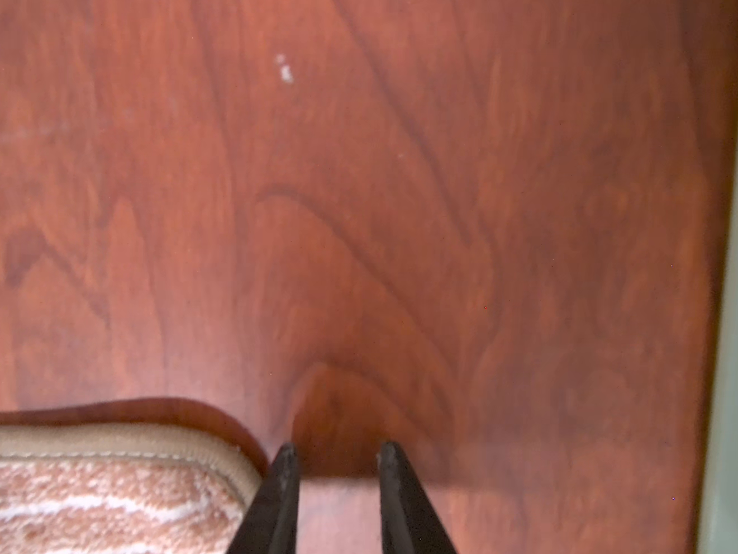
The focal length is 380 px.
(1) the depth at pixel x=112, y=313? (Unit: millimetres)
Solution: 91mm.
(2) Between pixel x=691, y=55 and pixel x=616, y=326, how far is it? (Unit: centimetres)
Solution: 5.9cm.
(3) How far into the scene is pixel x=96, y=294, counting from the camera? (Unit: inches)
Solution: 3.6in.
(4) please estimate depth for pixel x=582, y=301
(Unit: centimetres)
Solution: 9.5cm.
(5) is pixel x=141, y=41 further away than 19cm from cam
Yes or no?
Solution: No.
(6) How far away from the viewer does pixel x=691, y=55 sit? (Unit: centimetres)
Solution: 8.4cm.
